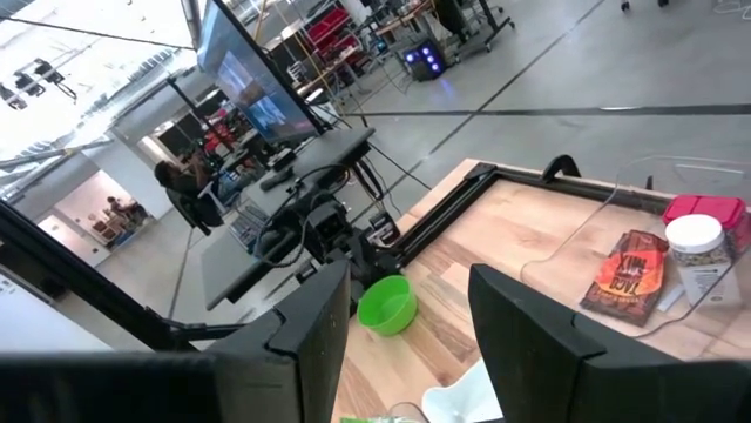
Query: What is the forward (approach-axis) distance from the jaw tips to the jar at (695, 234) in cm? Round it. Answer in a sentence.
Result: The along-axis distance from the fingertips to the jar at (695, 234) works out to 26 cm.
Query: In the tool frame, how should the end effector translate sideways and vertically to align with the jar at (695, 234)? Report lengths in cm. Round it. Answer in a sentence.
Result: It's 32 cm right and 10 cm down in the gripper's frame.
